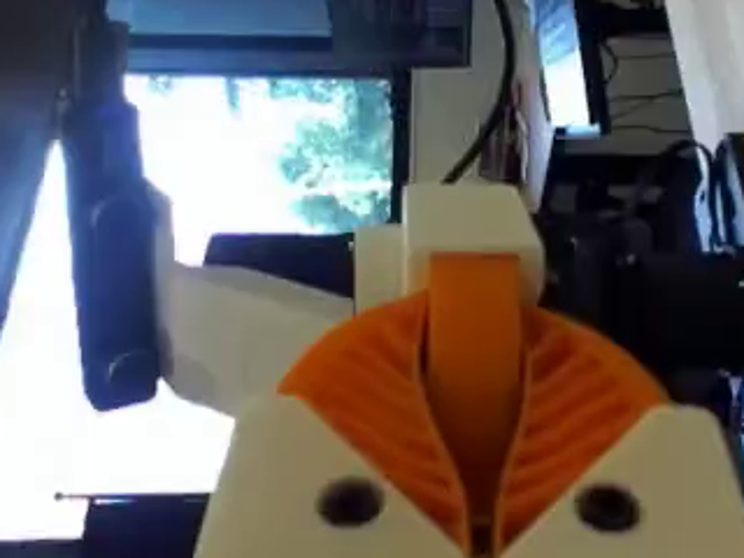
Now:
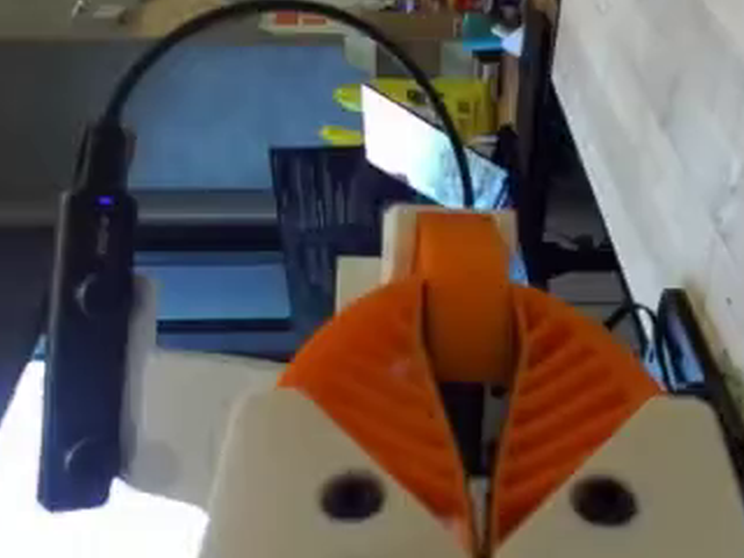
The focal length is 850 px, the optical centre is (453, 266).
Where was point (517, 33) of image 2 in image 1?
out of view
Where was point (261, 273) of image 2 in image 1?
out of view
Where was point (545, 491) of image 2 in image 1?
on the gripper
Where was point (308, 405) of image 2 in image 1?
on the gripper
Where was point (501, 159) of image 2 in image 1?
out of view
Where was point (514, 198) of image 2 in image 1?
out of view
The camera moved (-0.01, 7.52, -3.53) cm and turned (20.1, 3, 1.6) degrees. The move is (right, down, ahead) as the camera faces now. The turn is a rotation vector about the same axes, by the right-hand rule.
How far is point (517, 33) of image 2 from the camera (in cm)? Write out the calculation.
Same point in image 1: out of view, so can't triangulate
Depth by eye ≈ 134.7 cm
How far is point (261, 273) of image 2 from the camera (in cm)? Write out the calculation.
Same point in image 1: out of view, so can't triangulate
Depth by eye ≈ 270.8 cm
